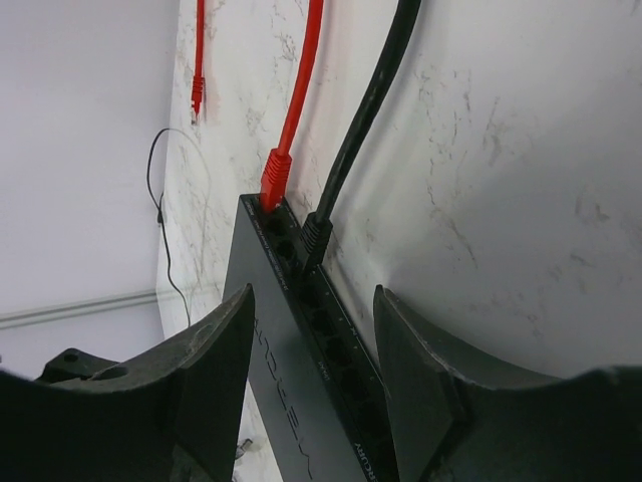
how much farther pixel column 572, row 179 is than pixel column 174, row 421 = 0.8 inches
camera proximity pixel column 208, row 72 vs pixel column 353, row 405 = pixel column 353, row 405
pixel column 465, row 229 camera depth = 4.5 inches
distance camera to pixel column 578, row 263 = 3.4 inches
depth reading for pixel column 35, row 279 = 31.1 inches
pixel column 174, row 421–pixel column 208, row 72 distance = 12.9 inches
